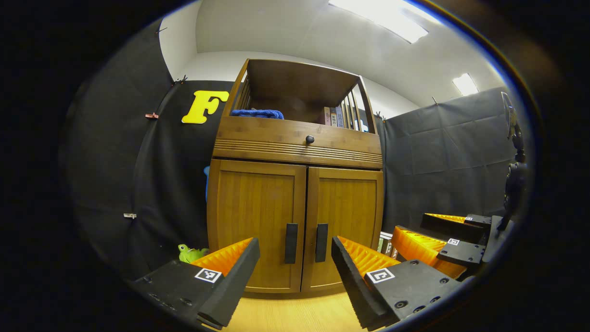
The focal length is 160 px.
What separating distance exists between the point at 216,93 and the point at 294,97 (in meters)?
0.567

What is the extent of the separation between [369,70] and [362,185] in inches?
89.63

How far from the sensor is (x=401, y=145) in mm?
1107

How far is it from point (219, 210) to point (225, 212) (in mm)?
18

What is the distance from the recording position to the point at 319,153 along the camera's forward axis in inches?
18.29

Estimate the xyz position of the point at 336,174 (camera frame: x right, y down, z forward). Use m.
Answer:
(0.126, 0.029, 0.455)

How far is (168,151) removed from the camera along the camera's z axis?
0.700m

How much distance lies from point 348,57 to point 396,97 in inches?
43.54

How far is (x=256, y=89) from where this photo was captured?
2.655ft

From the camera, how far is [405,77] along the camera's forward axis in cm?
153.1

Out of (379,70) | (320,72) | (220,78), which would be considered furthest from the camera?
(379,70)

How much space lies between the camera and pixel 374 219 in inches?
17.98

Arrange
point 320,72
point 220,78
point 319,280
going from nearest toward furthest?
1. point 319,280
2. point 320,72
3. point 220,78

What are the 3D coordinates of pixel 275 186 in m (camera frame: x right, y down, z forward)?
(-0.055, 0.065, 0.417)

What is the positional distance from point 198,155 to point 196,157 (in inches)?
0.69

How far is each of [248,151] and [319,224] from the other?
30.9 cm

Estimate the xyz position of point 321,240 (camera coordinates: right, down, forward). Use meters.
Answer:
(0.076, 0.243, 0.389)

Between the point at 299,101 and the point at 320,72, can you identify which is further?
the point at 299,101

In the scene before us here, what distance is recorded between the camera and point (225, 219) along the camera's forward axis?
371 millimetres

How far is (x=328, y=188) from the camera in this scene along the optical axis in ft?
1.455

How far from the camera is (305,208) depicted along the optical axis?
42.6 cm

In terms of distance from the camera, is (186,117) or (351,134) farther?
(186,117)
